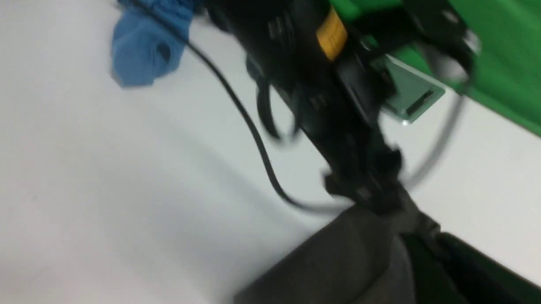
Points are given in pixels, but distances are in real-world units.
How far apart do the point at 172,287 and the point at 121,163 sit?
0.193m

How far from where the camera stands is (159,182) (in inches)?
20.71

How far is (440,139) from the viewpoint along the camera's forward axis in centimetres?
58.2

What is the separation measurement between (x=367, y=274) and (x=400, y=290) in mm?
347

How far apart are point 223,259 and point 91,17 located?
54.2 centimetres

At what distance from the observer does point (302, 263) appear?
1.484 feet

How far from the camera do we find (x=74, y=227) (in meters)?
0.489

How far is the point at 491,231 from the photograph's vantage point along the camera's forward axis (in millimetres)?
495

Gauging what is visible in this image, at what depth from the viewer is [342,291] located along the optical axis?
1.405 ft

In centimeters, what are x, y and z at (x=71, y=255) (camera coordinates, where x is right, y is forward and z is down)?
(-23.1, 46.7, 12.1)

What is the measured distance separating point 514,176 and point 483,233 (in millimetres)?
111

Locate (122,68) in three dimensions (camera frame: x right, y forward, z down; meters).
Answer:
(-0.223, 0.609, -0.126)

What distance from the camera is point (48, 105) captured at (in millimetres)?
609

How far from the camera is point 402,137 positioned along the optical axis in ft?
1.919

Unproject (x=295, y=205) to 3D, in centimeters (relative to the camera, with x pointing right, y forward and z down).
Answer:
(3.1, 50.2, 6.8)

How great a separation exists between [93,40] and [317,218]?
19.89 inches

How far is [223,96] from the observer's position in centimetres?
62.2

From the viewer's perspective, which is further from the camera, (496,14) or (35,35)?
(35,35)

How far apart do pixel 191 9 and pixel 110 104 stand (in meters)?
0.210

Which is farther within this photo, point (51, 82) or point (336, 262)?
point (51, 82)
